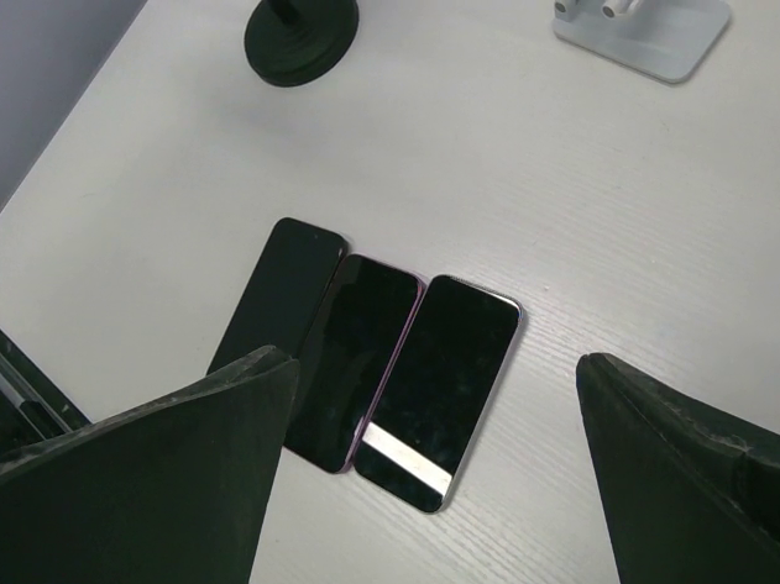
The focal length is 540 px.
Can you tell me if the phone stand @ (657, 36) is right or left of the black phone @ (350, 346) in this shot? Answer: Right
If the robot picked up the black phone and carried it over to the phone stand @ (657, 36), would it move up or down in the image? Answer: Up
